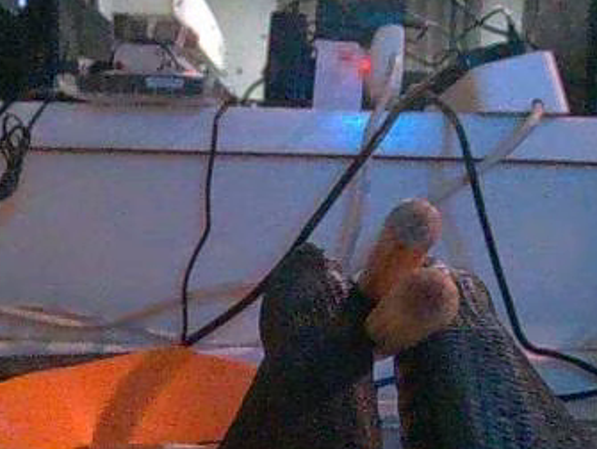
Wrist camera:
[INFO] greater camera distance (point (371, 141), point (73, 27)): point (73, 27)
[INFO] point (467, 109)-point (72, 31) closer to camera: point (467, 109)
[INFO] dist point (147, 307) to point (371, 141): 221 mm
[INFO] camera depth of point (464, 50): 585 mm
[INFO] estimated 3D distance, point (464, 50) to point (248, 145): 193 mm
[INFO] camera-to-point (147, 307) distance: 576 mm
